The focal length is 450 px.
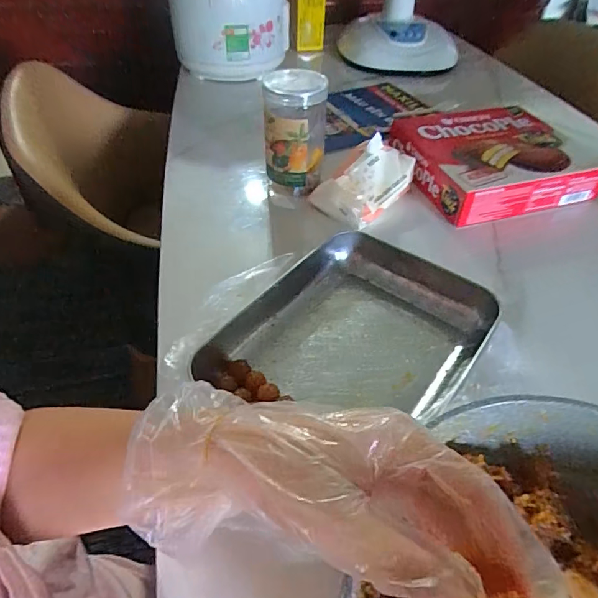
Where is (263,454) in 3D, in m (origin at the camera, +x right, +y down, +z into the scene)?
(-0.016, 0.071, 0.217)

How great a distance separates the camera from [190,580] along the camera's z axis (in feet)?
1.082

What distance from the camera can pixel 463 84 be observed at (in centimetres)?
100.0

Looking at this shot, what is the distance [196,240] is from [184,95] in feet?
1.771

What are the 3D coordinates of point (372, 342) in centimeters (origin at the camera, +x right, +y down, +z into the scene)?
(7.4, 4.3, 45.9)

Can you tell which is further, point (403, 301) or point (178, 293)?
point (178, 293)

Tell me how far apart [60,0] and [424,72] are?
2.795 ft

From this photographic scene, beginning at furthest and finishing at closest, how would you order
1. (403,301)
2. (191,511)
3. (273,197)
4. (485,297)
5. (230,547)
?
(273,197) → (403,301) → (485,297) → (230,547) → (191,511)

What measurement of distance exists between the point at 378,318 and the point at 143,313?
39.2cm

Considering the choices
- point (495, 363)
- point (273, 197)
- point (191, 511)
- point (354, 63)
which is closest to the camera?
point (191, 511)

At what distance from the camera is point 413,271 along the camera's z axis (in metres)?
0.489

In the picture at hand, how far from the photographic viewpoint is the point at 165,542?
0.263 m

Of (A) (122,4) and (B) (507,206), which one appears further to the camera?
(A) (122,4)

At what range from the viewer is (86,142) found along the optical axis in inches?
38.05

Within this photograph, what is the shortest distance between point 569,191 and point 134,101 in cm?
107.4

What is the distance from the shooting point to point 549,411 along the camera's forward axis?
0.335m

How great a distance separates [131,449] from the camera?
0.250m

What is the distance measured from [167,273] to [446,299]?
40.1cm

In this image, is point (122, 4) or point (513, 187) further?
point (122, 4)

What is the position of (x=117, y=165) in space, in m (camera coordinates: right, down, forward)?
(-0.404, -0.298, 0.992)

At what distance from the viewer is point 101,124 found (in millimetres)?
949

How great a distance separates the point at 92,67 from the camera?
1.137m

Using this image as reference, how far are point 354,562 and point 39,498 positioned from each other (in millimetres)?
206
